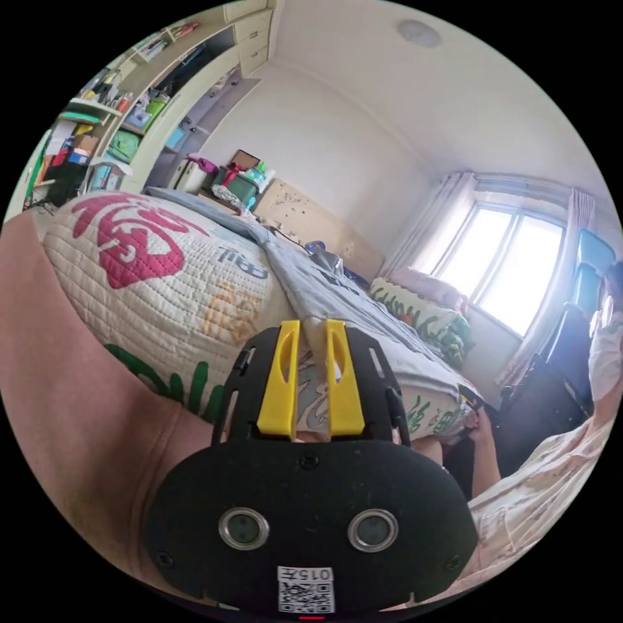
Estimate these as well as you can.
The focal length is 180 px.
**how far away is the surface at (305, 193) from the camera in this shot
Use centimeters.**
About 190.8 centimetres

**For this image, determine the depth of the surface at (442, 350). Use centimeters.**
About 102.4 centimetres

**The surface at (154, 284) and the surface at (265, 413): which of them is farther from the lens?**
The surface at (154, 284)

